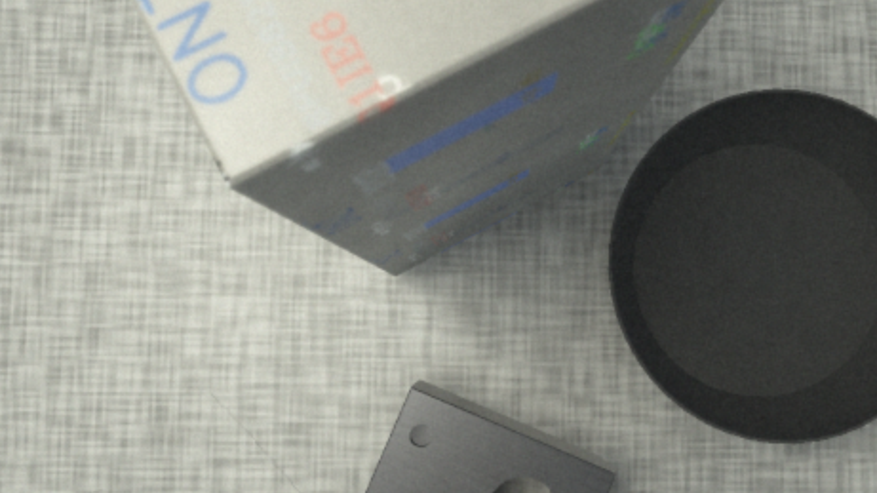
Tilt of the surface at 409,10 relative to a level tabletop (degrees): 0
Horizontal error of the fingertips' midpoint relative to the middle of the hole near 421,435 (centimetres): 2
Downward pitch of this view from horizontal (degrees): 85
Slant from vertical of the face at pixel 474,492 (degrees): 90
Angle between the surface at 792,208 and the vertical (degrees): 90
